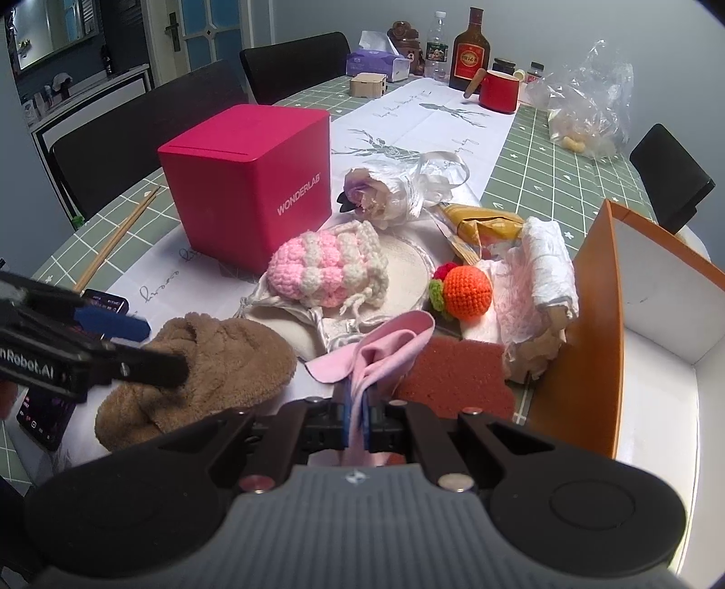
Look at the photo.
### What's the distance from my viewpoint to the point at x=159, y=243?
32.8 cm.

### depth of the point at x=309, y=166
27.5 cm.

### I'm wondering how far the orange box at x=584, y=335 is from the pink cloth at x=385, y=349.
12.3 cm.

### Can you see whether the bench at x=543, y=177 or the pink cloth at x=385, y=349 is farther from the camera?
The bench.

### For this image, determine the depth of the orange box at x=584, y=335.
16.8 cm.

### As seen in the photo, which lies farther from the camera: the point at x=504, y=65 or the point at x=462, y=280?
The point at x=504, y=65.

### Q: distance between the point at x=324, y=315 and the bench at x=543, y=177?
42.4 cm.

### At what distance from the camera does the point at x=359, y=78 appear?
63.6 cm.

